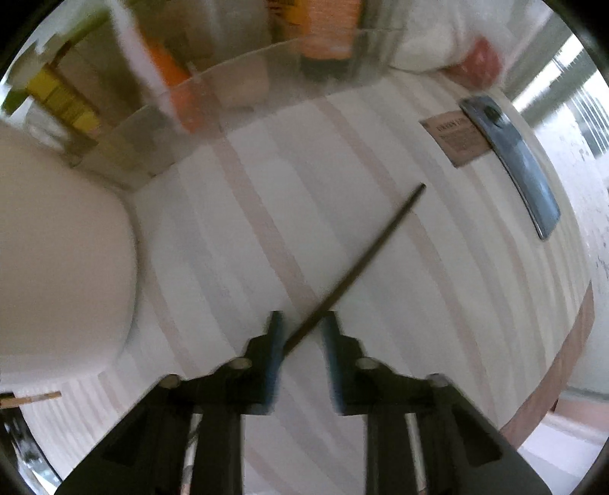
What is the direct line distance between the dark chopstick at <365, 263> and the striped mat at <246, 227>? 10 cm.
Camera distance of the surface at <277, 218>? 18 cm.
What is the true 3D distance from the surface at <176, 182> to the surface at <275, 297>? 14 cm.
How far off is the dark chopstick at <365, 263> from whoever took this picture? 17 cm.
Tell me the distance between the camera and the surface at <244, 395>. 7 cm.
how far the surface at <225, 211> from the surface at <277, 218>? 4 cm.
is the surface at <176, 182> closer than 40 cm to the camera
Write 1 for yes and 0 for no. 1
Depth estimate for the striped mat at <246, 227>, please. 18 cm.
